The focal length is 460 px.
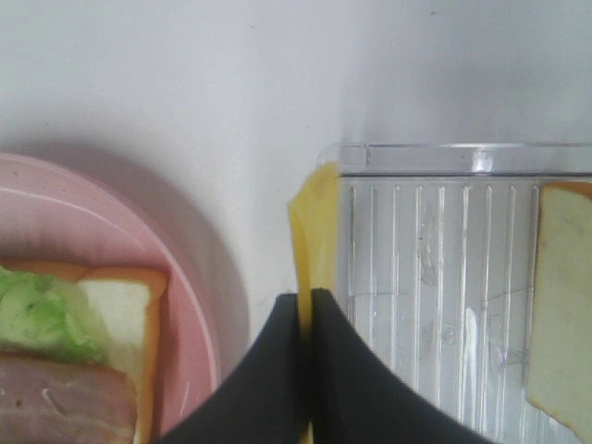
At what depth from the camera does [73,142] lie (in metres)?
0.23

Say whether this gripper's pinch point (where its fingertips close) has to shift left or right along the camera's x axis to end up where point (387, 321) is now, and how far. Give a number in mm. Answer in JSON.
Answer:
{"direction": "right", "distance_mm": 47}

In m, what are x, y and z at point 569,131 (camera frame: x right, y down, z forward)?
(0.131, -0.035, 0.223)

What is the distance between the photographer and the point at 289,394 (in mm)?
75

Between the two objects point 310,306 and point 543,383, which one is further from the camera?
point 543,383

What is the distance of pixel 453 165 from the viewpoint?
0.23 meters

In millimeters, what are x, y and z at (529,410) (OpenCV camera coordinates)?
(121, 106, 242)

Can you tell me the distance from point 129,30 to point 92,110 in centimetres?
4.3

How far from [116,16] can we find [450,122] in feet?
0.56

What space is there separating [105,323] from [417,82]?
0.19 meters

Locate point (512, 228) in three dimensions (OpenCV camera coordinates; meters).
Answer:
(0.108, 0.012, 0.231)

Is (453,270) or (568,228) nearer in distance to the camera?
(568,228)

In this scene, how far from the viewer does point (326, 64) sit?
0.735 ft

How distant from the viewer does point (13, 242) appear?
0.780 feet

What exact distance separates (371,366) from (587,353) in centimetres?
15.0

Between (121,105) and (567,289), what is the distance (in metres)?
0.22

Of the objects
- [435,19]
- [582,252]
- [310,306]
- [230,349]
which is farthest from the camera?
[230,349]

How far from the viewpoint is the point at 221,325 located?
245mm

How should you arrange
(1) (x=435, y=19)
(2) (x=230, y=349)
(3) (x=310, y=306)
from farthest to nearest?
(2) (x=230, y=349) > (1) (x=435, y=19) > (3) (x=310, y=306)

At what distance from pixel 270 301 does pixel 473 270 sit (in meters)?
0.10

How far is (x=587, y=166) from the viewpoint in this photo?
0.23 metres

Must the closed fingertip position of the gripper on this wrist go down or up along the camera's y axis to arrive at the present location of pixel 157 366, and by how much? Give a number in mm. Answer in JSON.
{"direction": "down", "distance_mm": 51}

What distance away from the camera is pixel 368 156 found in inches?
9.03

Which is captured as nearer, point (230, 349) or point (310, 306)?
point (310, 306)

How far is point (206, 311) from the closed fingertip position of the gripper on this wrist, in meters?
0.11

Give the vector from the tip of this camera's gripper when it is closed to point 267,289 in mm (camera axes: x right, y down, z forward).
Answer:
(-15, 13, 120)

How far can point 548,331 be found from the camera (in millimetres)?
215
